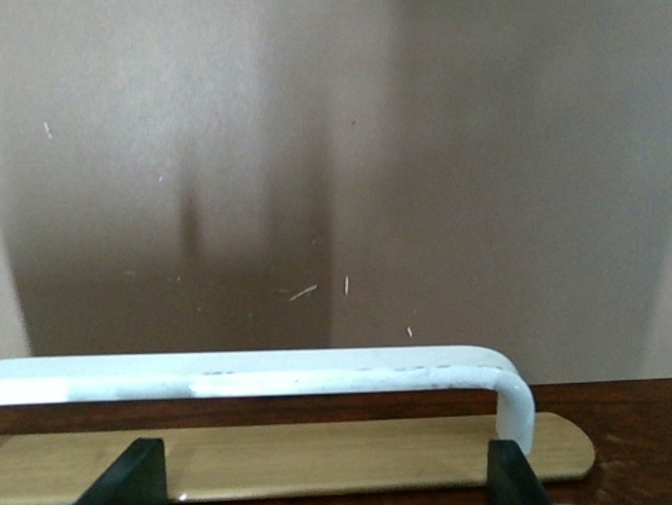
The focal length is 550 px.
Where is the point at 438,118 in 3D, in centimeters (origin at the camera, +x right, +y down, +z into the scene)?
(5.2, -6.7, 27.4)

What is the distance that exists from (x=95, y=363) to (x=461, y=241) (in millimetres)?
202

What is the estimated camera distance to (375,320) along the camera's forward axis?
0.314 metres

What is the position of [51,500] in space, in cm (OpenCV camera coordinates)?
(-7.7, 6.7, 15.2)

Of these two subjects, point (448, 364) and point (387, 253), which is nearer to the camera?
point (448, 364)

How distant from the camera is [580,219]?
29.7cm

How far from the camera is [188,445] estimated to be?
0.172m

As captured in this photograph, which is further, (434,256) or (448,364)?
(434,256)

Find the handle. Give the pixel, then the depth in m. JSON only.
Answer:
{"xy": [229, 373], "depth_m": 0.145}

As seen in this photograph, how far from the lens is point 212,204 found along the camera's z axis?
0.286 metres

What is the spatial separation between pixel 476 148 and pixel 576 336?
13.3 cm

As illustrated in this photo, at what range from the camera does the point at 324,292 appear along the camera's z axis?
0.306m

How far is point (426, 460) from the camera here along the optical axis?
0.540 feet

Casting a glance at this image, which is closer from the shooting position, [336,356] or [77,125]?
[336,356]

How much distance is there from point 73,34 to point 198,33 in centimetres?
5.6

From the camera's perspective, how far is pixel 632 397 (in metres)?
0.210

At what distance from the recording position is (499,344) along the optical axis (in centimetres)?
32.3

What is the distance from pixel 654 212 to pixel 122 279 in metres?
0.293
